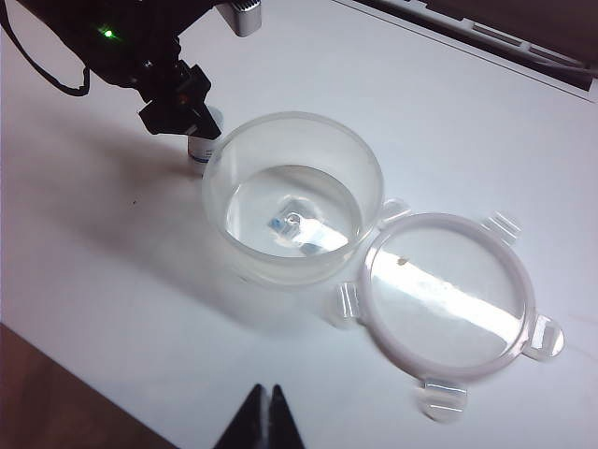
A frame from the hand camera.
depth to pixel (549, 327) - 38.4 centimeters
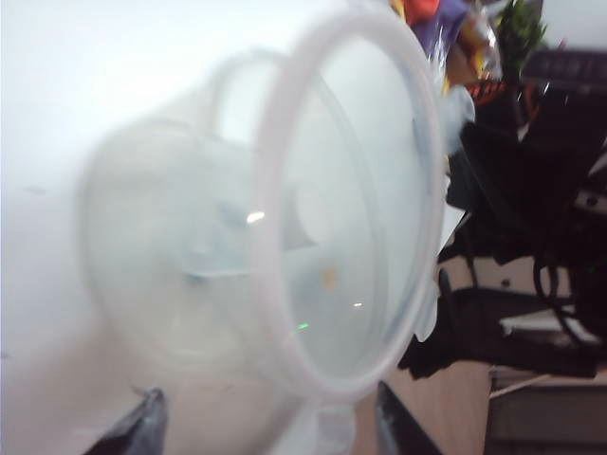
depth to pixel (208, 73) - 26.0 centimeters
